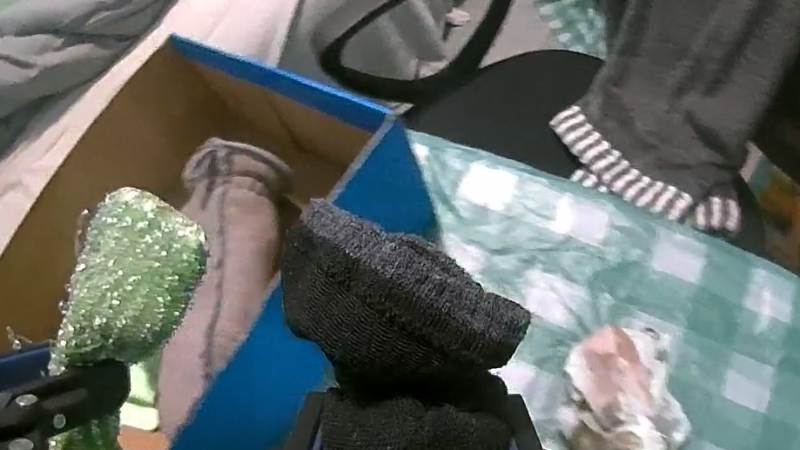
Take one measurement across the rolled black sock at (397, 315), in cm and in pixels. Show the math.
Physical size ≈ 4.6 cm
Endpoints: (281, 274), (511, 356)
Size in pixels = √((511 - 281)² + (356 - 274)²) = 244 px
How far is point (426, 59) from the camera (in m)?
1.275
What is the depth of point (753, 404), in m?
0.272
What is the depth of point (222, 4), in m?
0.918
